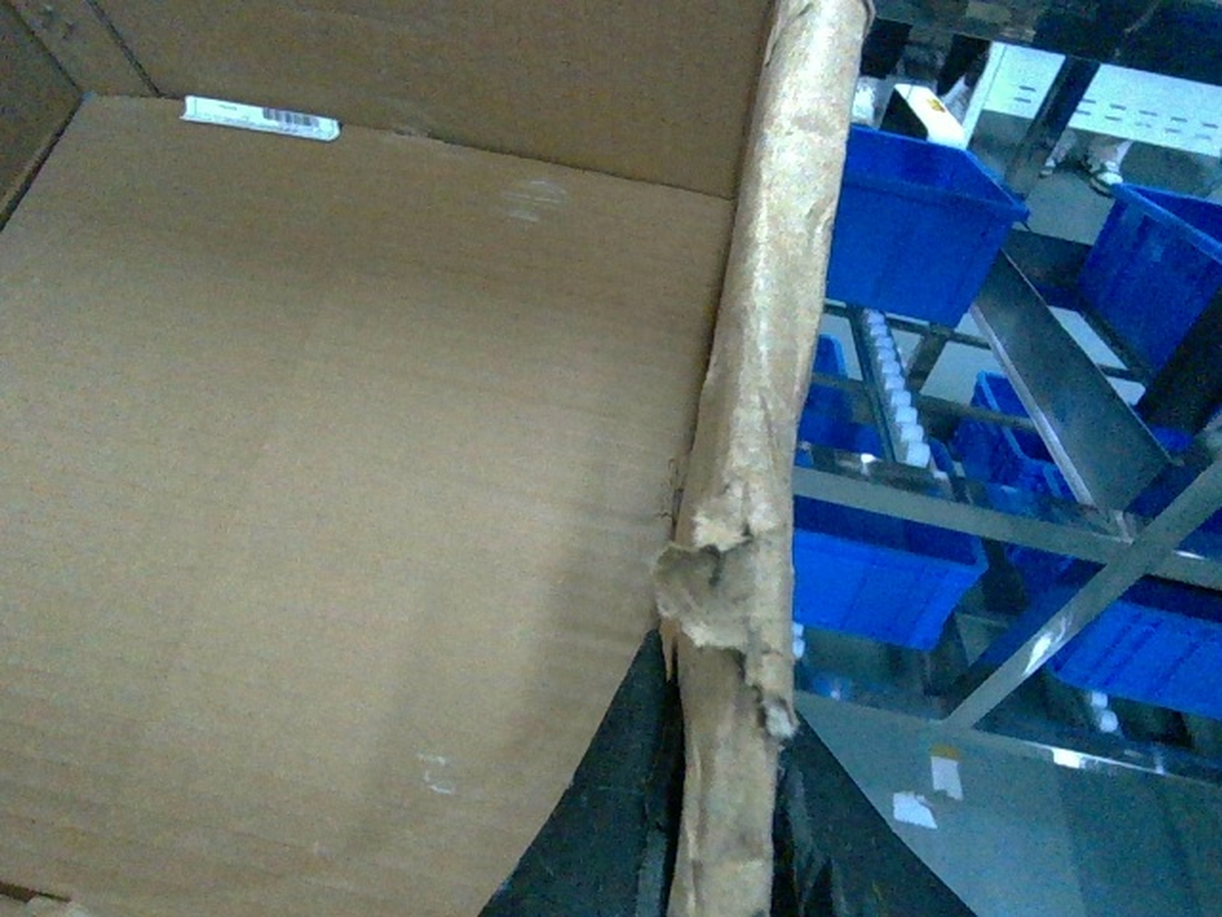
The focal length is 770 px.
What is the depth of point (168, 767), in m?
0.229
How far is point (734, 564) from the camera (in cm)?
7.0
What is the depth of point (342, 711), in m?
0.234
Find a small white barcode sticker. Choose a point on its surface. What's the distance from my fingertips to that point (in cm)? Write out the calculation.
Where the fingertips would meet: pixel (692, 645), depth: about 10.1 cm
Small white barcode sticker: pixel (262, 121), depth: about 31.5 cm
Forward = object depth - fingertip depth = 31.5 - 10.1 = 21.4 cm
Right of the fingertips: about -15.9 cm
Down from the fingertips: about -16.8 cm
Total distance = sqrt(forward^2 + right^2 + down^2) = sqrt(21.4^2 + (-15.9)^2 + (-16.8)^2) = 31.5 cm
